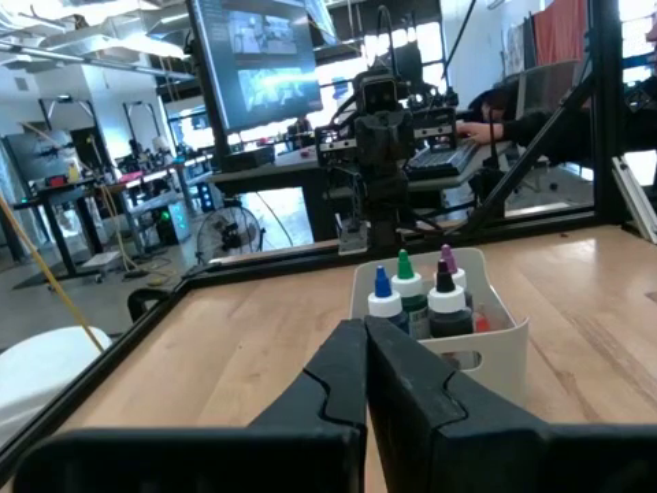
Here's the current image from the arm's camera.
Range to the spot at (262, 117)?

138.8 cm from the camera.

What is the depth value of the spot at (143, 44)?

That's 469.9 cm.

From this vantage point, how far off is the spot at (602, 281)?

The spot at (602, 281) sits about 53.7 cm away.

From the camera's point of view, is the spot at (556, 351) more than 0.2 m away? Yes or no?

yes

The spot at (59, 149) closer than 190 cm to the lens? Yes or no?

no

